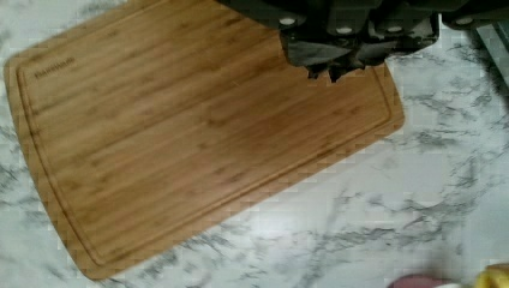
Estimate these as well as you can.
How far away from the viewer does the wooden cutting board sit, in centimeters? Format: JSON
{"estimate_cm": 42.9}
